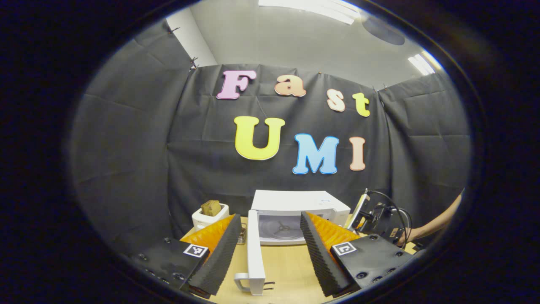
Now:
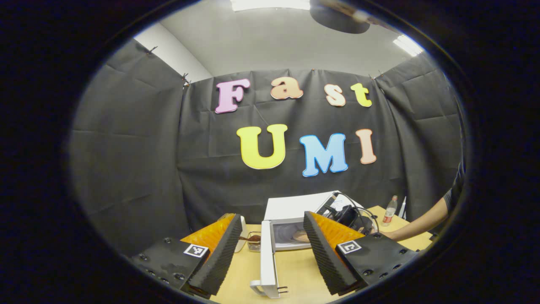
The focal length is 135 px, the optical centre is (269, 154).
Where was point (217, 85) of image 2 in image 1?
[224, 72]
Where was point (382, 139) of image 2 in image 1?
[373, 149]
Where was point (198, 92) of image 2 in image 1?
[204, 76]
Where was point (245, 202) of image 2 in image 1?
[231, 191]
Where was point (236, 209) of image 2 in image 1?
[221, 198]
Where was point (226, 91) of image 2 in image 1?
[231, 79]
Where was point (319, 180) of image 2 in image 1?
[308, 179]
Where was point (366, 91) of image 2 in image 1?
[366, 101]
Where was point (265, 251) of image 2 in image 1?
[252, 244]
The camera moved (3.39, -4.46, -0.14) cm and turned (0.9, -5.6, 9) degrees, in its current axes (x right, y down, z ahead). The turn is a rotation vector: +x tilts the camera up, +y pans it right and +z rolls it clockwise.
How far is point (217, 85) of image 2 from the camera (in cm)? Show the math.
Match in image 1: (224, 72)
Lens distortion: too large to triangulate
Estimated depth ≈ 94.2 cm
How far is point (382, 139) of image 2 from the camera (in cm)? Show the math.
Match in image 1: (373, 149)
Lens distortion: too large to triangulate
Estimated depth ≈ 83.3 cm
